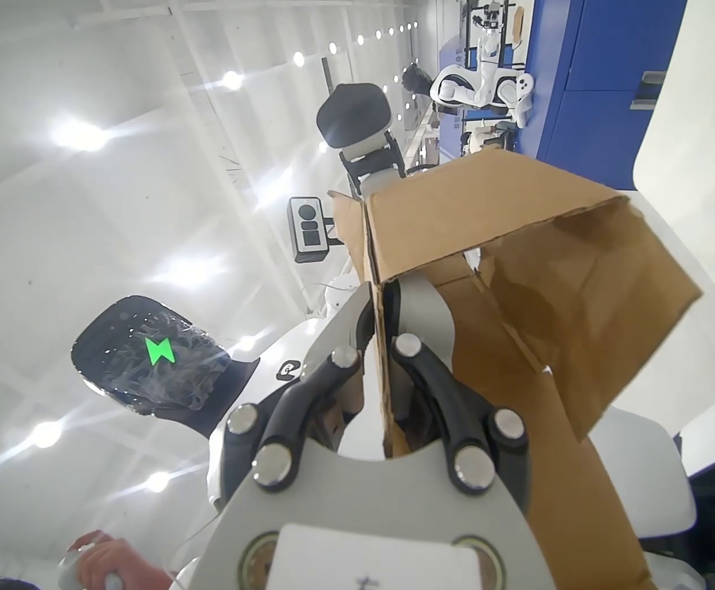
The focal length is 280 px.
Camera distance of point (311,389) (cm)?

8.0 cm

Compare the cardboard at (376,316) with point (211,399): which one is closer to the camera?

The cardboard at (376,316)

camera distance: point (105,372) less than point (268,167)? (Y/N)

Y

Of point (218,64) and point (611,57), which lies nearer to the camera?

Point (611,57)

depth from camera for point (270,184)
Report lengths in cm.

406.0 cm

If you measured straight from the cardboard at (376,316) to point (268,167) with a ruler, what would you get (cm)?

451.5 cm

